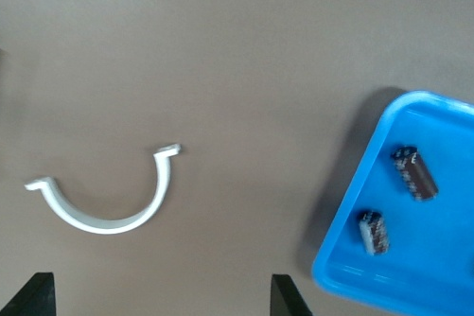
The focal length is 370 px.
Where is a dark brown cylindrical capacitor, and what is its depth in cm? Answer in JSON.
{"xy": [411, 165], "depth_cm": 41.1}
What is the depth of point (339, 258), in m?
0.482
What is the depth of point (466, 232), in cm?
45.9
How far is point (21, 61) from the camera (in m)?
0.442
